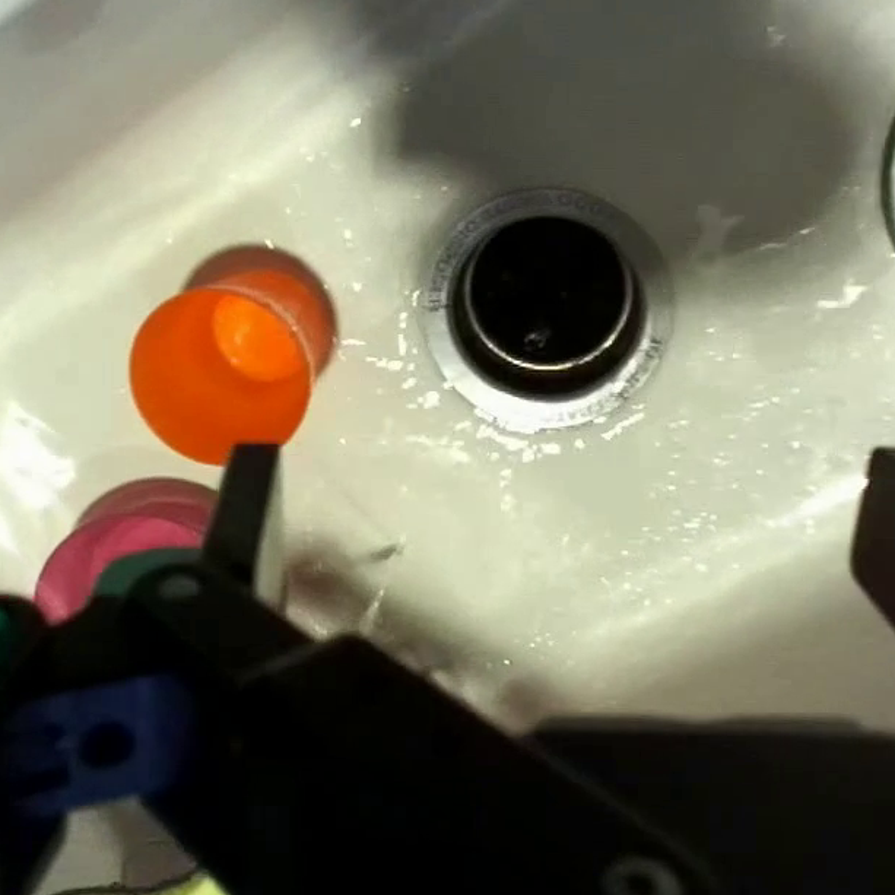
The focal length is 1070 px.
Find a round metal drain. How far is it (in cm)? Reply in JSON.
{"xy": [543, 305], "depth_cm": 50.0}
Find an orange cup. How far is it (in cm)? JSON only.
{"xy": [232, 346], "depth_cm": 44.4}
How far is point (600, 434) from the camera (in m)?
0.506
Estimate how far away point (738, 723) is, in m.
0.454
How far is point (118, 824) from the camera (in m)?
0.584
